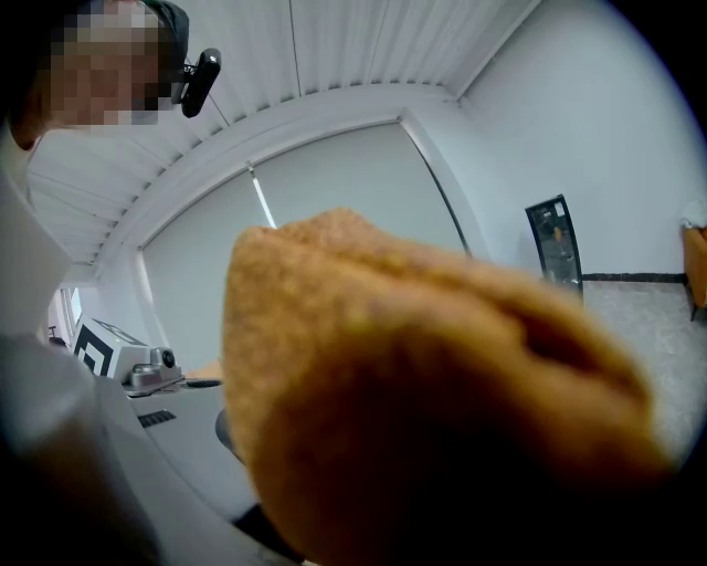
depth to pixel (352, 203)	1.43m
viewer distance to pixel (320, 200)	1.39m
camera range to pixel (434, 152)	1.35m
d(pixel (224, 177), pixel (291, 137))	0.75m
pixel (214, 285) → pixel (434, 152) length	2.52m
pixel (352, 203) to pixel (203, 349) straight line	2.04m
pixel (224, 177) depth value	1.23m
